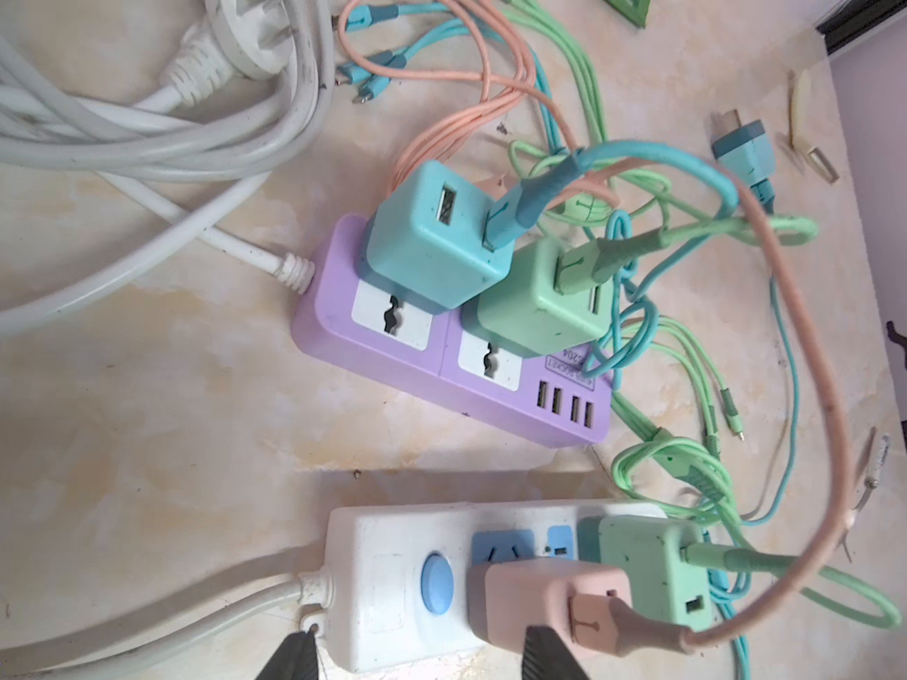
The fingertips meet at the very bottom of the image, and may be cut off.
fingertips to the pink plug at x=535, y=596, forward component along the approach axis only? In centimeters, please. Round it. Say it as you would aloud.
Five centimetres.
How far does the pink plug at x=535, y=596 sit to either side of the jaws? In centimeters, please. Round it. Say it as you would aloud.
Right by four centimetres.
